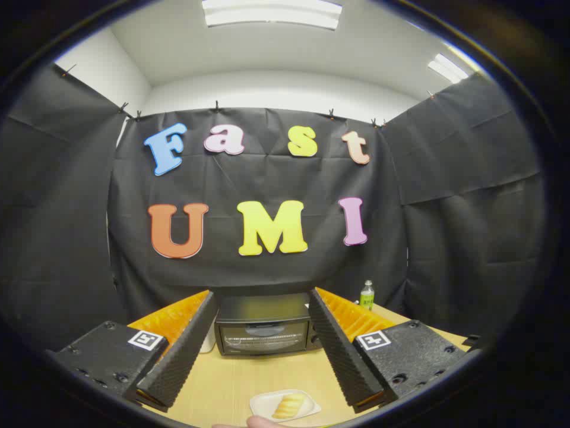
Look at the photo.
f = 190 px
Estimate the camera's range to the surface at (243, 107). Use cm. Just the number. 110.3
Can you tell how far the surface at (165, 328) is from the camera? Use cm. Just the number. 7.2
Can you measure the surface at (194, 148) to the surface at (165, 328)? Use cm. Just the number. 106.2
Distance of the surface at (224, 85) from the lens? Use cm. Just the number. 137.6
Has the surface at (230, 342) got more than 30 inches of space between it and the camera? No
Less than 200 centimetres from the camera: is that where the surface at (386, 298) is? Yes
